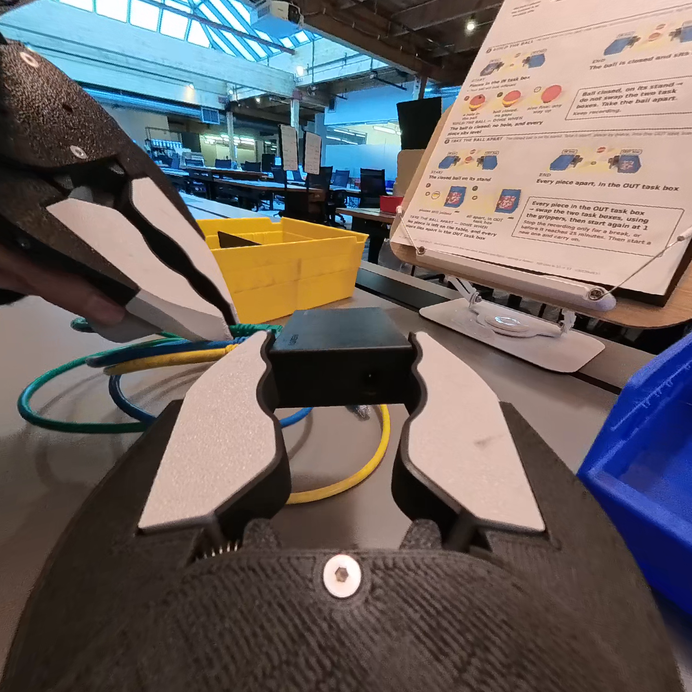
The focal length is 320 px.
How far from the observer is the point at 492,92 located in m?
0.407

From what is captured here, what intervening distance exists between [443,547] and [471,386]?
1.79 inches

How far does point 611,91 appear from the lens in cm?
33.2

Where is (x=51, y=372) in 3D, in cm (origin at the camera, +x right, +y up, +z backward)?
(-25.2, -2.3, -26.7)

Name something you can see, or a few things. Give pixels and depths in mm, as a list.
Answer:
- instruction sheet (569, 141): 344 mm
- yellow bin (291, 263): 411 mm
- blue bin (667, 460): 253 mm

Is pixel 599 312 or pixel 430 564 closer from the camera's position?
pixel 430 564

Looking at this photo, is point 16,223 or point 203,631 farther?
point 16,223

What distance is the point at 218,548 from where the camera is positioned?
0.063 metres

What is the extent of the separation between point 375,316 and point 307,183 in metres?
3.599

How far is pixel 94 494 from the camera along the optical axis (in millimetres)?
64

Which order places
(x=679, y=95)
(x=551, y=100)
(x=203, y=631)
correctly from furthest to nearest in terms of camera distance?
(x=551, y=100)
(x=679, y=95)
(x=203, y=631)

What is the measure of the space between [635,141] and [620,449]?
0.305 metres

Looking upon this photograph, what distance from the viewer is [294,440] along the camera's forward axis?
0.784 feet

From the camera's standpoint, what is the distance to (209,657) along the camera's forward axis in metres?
0.041

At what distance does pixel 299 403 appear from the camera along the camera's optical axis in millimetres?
122

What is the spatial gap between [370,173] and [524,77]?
439.7 cm

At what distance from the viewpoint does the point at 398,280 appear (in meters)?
0.680

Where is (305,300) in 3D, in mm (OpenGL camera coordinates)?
(-59, 67, -464)
